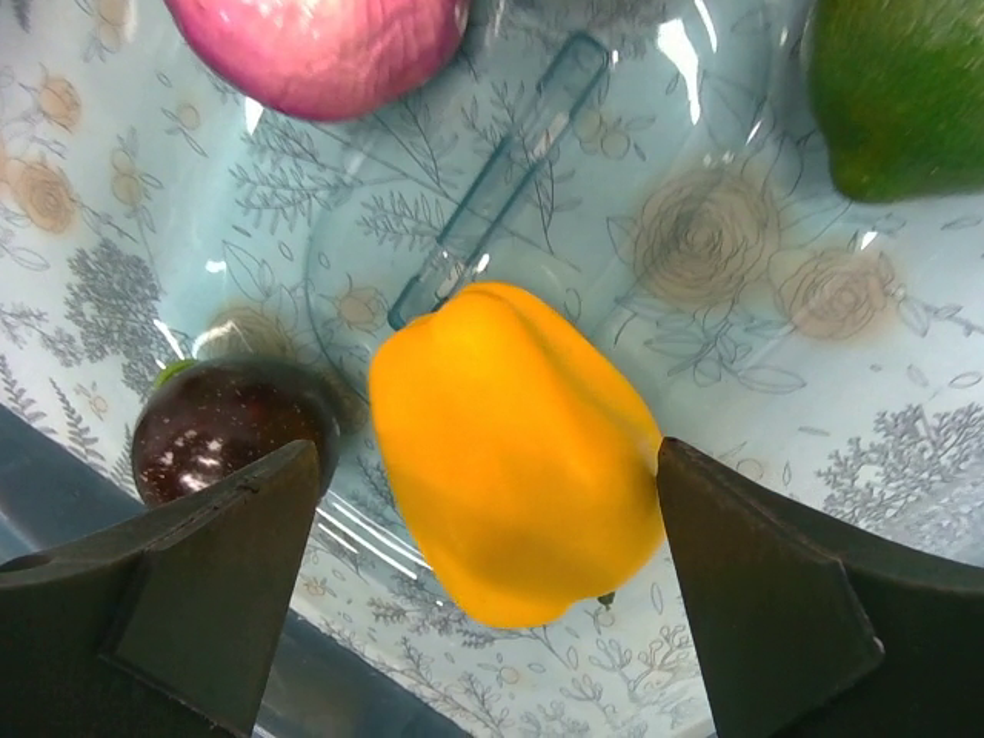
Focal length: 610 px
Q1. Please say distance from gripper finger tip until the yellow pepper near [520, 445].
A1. Estimated at 1 cm.

